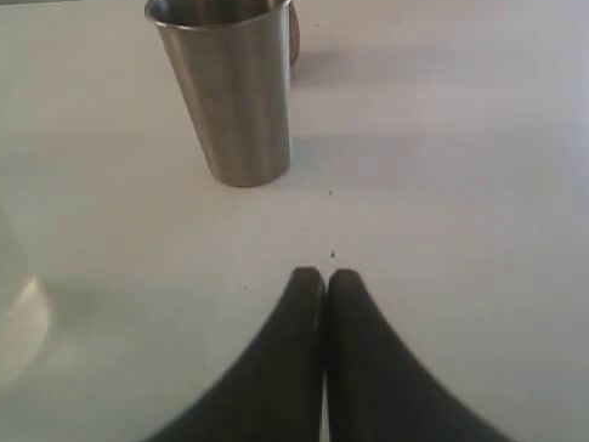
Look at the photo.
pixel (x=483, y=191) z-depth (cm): 38
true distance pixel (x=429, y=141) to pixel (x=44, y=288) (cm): 27
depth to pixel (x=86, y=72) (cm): 58
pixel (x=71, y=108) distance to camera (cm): 53
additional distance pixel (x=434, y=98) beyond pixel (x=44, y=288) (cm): 11
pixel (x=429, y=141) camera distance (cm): 43
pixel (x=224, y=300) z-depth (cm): 33
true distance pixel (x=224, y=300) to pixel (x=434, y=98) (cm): 25
